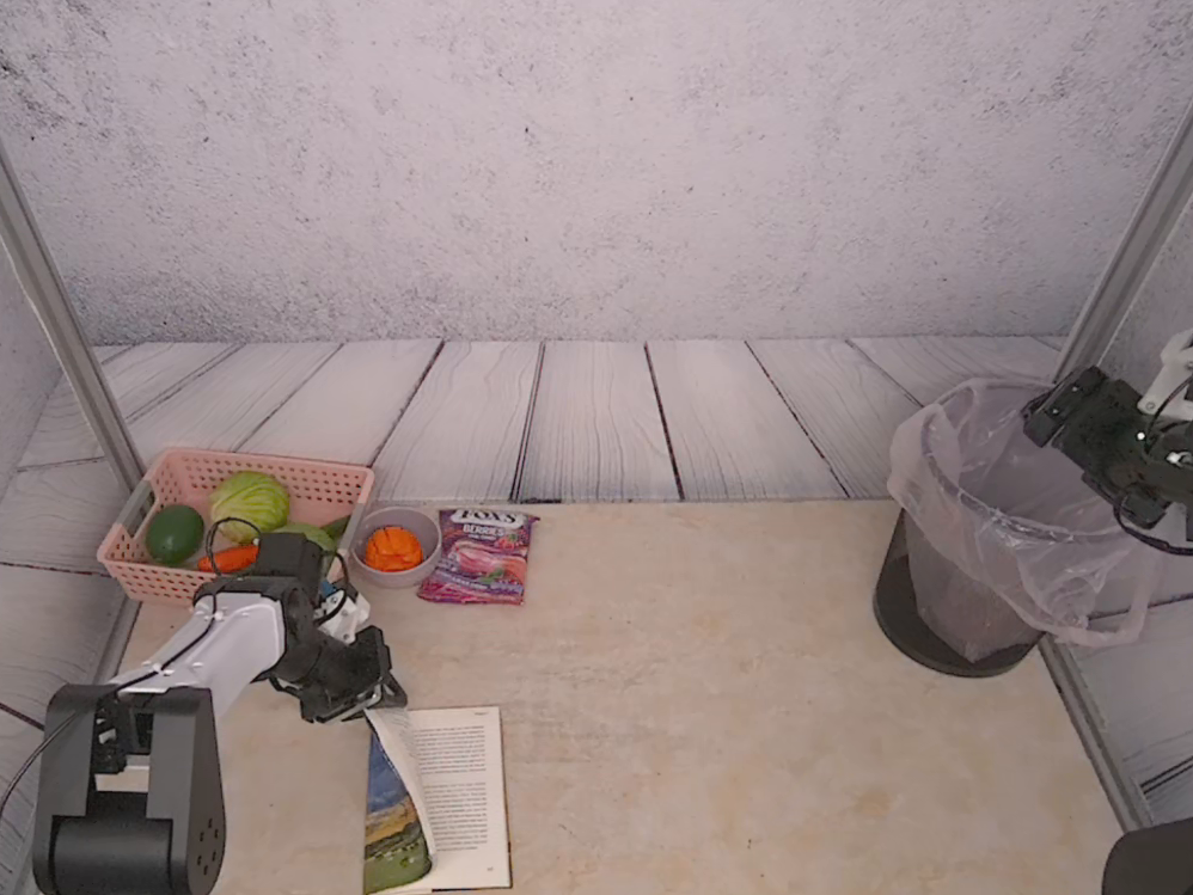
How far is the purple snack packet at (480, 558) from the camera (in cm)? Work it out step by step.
Physical size ≈ 12.4 cm
Edge pixels: (433, 548), (528, 567)
Size in the image = √((528 − 433)² + (567 − 548)²) = 97 px
Focal length ≈ 900 px
Depth = focal length × physical size ÷ size in the image = 900 × 12.4 ÷ 97 = 115.1 cm
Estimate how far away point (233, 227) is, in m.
0.973
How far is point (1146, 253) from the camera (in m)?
0.963
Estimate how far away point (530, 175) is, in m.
0.935
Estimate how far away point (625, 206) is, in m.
0.958
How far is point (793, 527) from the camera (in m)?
1.220
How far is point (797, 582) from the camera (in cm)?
115.1
